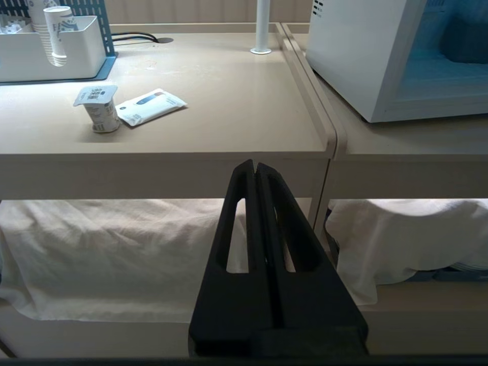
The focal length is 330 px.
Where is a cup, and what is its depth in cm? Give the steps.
Location: (97, 108)
Opposite edges: (94, 85), (98, 132)
Size in the image = √((98 - 94)² + (132 - 85)²) = 47 px
Real size ≈ 7.7 cm
Depth = focal length × real size / size in the image = 330 × 7.7 / 47 = 54.1 cm
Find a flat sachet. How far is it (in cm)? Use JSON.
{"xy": [150, 106], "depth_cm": 62.2}
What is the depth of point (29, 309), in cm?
84.5
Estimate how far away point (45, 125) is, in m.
0.58
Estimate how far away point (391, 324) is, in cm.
88.4
